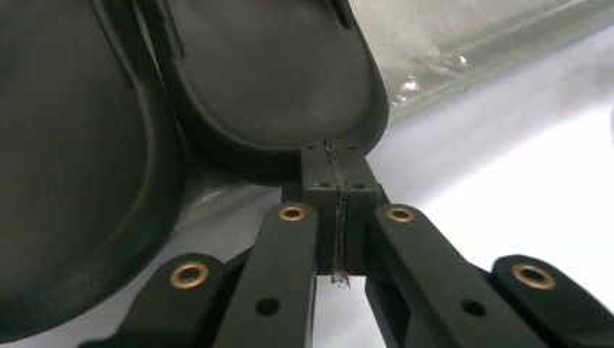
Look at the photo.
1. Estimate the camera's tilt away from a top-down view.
29 deg.
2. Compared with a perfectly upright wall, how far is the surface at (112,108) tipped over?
85 deg.
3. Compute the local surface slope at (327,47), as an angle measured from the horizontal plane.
2 deg.
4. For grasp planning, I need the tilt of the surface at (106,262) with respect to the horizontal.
31 deg.
